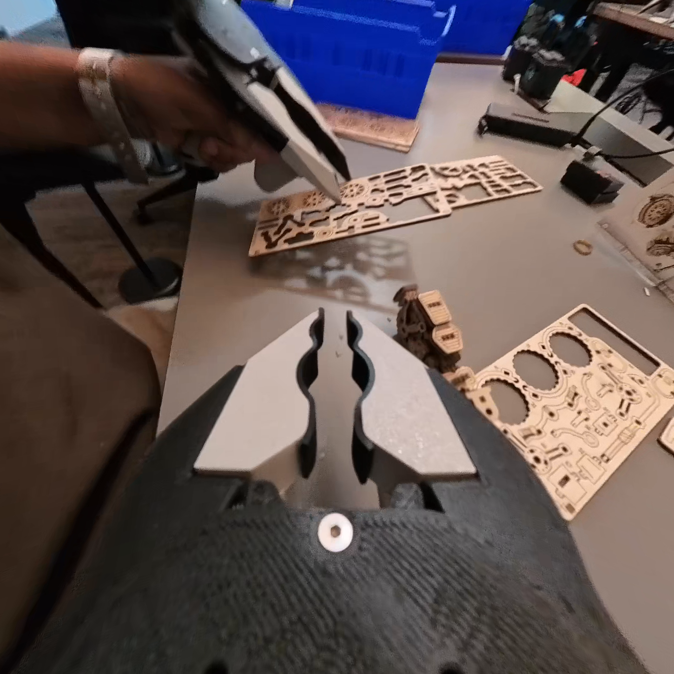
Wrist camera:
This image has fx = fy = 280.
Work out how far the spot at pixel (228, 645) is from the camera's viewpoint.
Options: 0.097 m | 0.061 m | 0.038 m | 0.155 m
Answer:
0.038 m
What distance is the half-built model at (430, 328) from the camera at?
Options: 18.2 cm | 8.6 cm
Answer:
18.2 cm
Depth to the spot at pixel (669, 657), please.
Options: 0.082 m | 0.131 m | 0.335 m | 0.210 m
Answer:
0.131 m
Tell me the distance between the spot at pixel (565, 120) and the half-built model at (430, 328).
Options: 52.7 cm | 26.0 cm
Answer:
52.7 cm
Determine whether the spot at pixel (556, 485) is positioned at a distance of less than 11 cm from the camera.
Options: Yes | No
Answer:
No
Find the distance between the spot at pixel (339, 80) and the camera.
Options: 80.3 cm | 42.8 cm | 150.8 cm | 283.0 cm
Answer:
42.8 cm
